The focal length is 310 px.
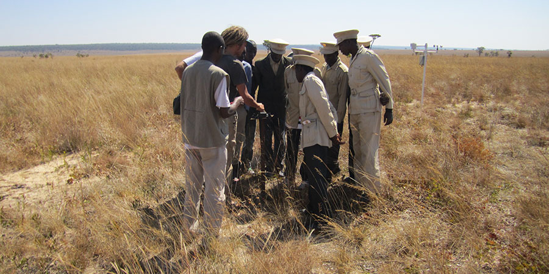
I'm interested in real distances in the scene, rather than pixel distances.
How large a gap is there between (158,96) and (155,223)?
5.65m

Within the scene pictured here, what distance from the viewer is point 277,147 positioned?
469 cm

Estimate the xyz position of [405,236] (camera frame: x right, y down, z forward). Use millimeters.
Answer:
(1194, 906, 2824)

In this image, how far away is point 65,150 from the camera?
17.2 feet

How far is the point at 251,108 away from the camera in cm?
435

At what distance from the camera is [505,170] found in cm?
448

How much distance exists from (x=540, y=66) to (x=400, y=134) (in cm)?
1950

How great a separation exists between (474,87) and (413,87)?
79.8 inches

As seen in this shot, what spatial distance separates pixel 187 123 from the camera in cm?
282

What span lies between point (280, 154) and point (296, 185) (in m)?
0.59

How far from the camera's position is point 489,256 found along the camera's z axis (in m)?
2.57

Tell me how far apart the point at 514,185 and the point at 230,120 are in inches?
144

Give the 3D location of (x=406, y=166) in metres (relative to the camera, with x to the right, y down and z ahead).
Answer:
(1.87, 0.42, 4.39)

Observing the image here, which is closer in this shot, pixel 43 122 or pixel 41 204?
pixel 41 204

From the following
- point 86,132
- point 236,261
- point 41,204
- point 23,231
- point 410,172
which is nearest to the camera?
point 236,261

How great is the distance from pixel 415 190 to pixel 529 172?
1.67 m

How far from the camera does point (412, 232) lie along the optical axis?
2748mm

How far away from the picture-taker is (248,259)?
254cm

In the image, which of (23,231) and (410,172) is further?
(410,172)

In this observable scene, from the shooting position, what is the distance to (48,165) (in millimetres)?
4754

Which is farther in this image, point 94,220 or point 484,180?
point 484,180

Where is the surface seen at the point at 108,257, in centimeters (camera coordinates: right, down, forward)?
(-143, 104, 268)

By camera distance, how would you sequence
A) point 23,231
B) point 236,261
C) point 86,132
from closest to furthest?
point 236,261, point 23,231, point 86,132
